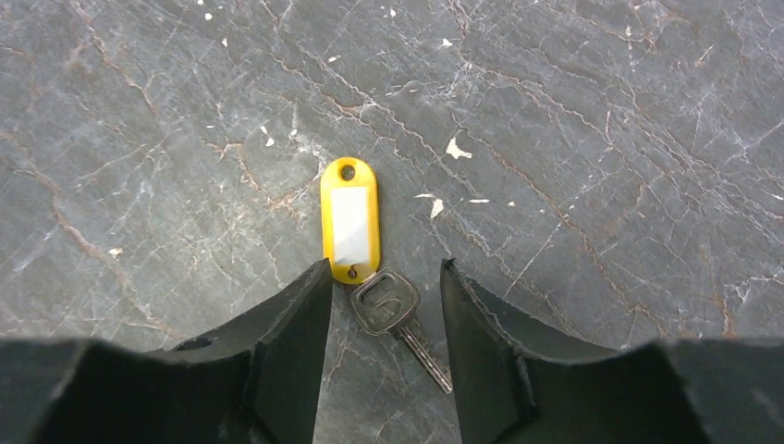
Input: If you read the image row by row starting at the bottom edge, which of the silver key near (385,314) or the yellow tag near (349,190) comes up first?
A. the yellow tag
B. the silver key
Output: B
Input: Reading the image from its top edge downward, does the silver key near (385,314) come after the yellow tag near (349,190)?
A. yes
B. no
Output: A
